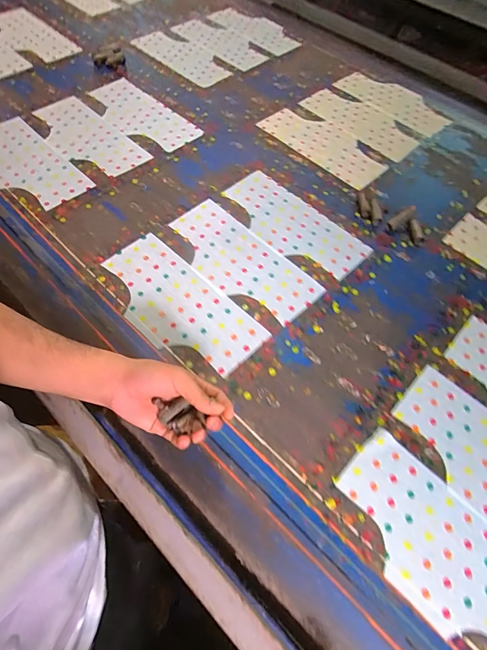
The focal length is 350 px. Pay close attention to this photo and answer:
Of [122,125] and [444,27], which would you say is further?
[444,27]

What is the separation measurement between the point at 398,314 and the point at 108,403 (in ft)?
1.64

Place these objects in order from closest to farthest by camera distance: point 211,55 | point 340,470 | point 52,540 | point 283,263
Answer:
point 52,540 < point 340,470 < point 283,263 < point 211,55

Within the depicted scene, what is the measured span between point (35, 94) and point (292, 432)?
986mm

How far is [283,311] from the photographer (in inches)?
23.80

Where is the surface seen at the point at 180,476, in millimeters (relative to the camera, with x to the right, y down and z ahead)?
(-88, 209, 461)

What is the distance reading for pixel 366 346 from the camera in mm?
587

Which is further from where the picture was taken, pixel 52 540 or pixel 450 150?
pixel 450 150

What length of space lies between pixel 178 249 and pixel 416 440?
20.05 inches

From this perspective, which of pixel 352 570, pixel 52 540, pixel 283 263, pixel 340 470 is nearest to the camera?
pixel 52 540

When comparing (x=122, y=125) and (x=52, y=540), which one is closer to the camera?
(x=52, y=540)

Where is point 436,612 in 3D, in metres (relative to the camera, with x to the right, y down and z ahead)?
(0.228, 0.341, 0.399)

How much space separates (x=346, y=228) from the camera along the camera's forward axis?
0.72 meters

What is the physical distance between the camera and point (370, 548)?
0.43 meters

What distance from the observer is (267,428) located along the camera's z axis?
49.8 cm

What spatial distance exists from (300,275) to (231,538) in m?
0.44

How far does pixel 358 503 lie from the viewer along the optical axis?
1.494ft

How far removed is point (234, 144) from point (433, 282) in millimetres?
540

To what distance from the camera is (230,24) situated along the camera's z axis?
1.11 meters

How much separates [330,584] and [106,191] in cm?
77.3

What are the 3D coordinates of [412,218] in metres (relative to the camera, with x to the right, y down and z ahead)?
(0.329, -0.206, 0.706)

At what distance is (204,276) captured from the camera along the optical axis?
63.2 cm

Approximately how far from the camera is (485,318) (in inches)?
24.78
